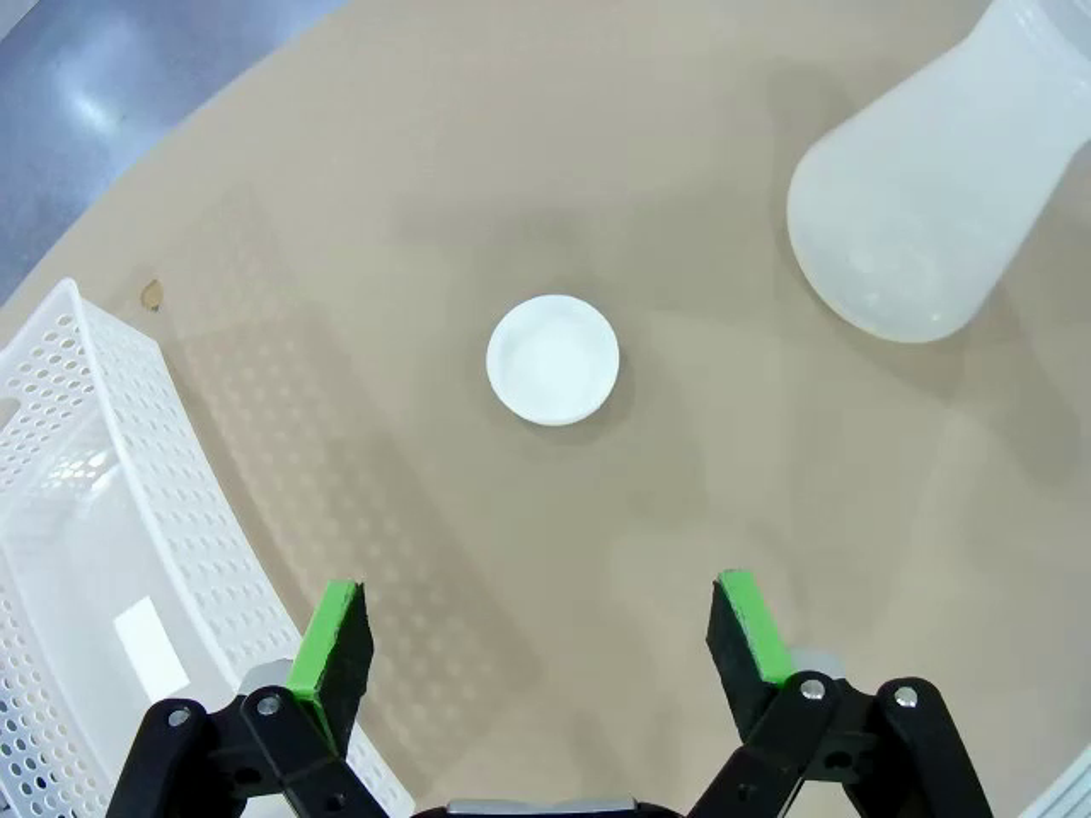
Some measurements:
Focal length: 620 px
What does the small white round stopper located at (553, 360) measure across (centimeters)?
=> 5.4 cm
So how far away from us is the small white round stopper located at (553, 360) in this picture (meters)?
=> 0.252 m
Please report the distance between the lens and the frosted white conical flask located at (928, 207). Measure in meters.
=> 0.170 m
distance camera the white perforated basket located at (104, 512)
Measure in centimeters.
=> 27.1 cm
